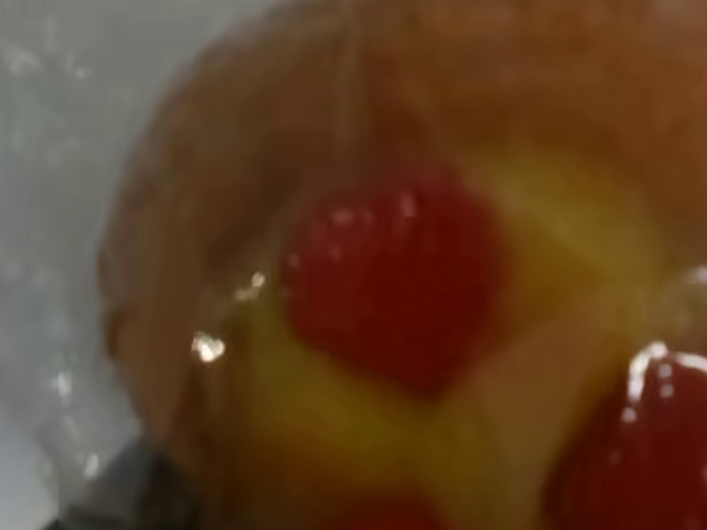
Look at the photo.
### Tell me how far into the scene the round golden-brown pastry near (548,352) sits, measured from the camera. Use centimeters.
~9.9 centimeters.

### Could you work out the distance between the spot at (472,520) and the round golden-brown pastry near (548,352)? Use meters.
~0.014 meters.

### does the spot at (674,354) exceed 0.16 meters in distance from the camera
No.

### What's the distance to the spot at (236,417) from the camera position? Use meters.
~0.100 meters.

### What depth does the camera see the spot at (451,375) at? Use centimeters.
~9.9 centimeters.

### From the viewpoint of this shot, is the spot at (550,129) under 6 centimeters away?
No.

